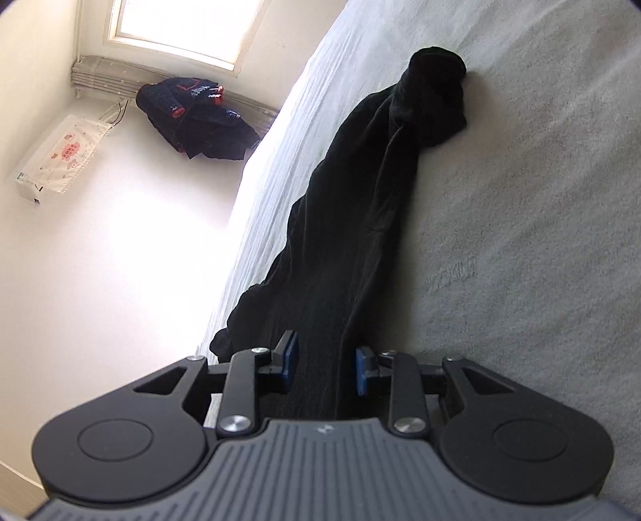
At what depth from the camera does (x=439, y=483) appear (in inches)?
1.56

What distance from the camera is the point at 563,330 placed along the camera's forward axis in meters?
0.071

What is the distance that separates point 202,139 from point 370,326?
95.44 inches

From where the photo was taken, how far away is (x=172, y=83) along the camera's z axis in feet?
6.235

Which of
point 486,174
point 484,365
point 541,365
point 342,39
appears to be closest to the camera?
point 541,365

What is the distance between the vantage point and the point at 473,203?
0.409 ft

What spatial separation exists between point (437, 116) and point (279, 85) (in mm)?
2494

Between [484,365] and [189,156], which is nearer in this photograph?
[484,365]

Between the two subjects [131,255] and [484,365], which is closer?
[484,365]

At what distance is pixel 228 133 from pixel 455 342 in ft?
7.892

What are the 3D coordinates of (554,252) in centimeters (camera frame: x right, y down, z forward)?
(8.1, -0.5, 8.1)

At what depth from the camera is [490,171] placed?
0.387ft

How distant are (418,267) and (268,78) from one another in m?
2.529

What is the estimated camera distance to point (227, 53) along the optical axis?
76.01 inches

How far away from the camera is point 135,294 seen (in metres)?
1.662

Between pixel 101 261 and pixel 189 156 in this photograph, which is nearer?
pixel 101 261

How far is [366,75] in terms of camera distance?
1.049 feet

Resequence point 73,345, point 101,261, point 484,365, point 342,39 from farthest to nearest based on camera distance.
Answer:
1. point 101,261
2. point 73,345
3. point 342,39
4. point 484,365

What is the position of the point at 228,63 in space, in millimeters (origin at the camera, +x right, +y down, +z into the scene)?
(-803, -1709, 2005)

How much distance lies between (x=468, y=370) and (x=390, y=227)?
10.2 cm

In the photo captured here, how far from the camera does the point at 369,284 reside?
0.150 metres

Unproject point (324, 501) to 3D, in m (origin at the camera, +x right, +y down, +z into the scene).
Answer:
(0.000, 0.039, 0.038)
